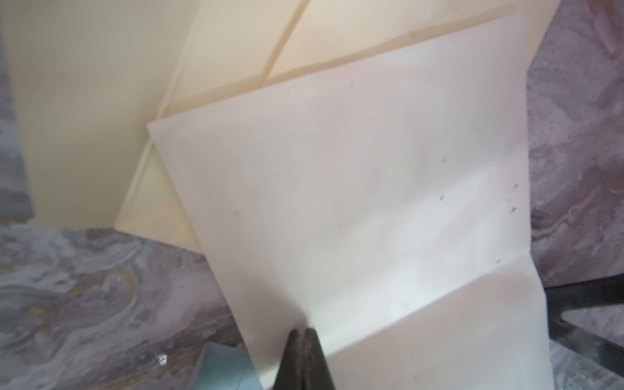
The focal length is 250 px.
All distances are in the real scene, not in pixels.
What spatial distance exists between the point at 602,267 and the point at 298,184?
0.182 meters

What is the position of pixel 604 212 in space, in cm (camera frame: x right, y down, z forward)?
(15.2, 0.9, 13.8)

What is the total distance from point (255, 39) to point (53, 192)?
0.067 meters

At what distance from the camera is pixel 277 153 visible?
79 mm

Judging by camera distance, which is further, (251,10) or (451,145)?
(451,145)

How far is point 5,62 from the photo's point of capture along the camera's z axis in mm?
58

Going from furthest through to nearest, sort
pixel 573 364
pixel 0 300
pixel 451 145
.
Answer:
pixel 573 364 → pixel 451 145 → pixel 0 300

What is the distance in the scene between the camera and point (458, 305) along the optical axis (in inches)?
4.49

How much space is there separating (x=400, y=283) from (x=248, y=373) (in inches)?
2.62

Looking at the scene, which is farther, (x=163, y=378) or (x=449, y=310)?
(x=449, y=310)

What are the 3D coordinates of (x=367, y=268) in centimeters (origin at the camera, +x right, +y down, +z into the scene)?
(2.1, 2.6, 9.8)

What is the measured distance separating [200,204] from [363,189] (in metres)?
0.054

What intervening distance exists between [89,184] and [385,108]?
0.091 m

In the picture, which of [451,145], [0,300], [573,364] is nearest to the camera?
[0,300]

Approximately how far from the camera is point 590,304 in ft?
0.383

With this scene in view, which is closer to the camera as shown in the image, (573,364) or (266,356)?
(266,356)

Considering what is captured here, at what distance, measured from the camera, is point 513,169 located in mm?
111

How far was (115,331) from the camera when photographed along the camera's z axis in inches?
3.03

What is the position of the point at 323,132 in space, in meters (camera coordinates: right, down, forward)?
(0.004, -0.019, 0.082)

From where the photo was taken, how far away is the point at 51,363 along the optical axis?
0.240 feet

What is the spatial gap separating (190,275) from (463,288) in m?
0.112

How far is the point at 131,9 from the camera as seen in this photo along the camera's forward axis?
0.206 feet

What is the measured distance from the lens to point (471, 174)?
10.3cm
